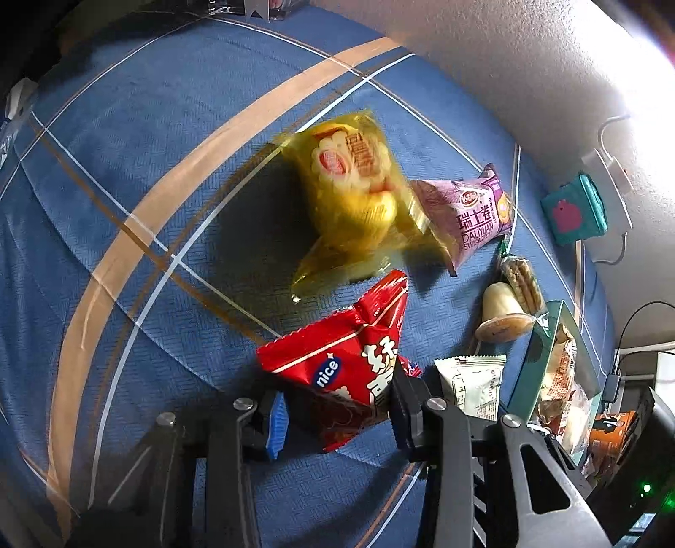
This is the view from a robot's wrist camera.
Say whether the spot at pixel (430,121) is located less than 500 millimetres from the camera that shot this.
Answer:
Yes.
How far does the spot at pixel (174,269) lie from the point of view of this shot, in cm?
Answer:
11.7 centimetres.
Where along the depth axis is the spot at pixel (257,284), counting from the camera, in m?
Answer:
0.131 metres.
